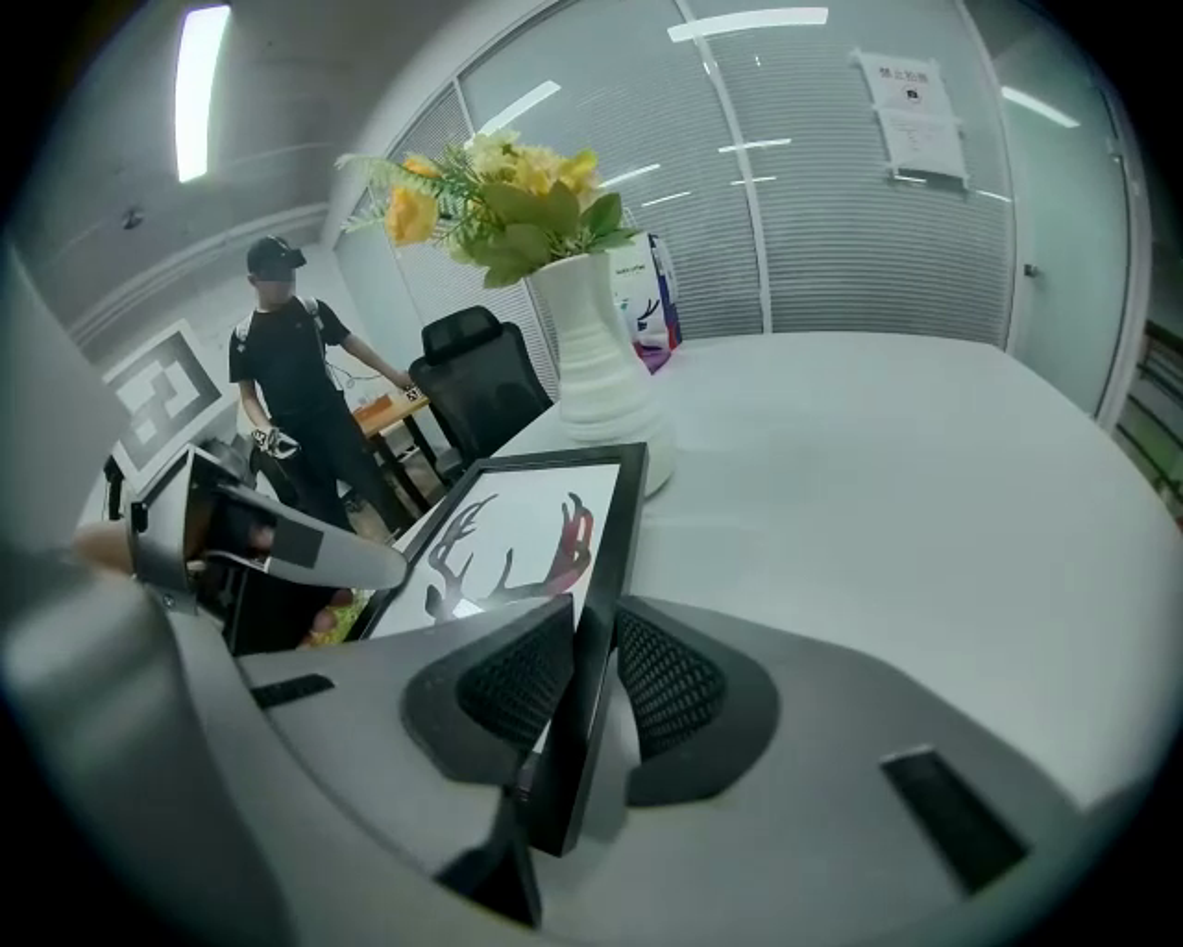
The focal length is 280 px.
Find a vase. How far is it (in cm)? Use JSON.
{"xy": [601, 354], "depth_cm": 18.6}
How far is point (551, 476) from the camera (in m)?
0.172
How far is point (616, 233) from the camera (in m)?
0.157
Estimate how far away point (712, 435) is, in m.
0.297
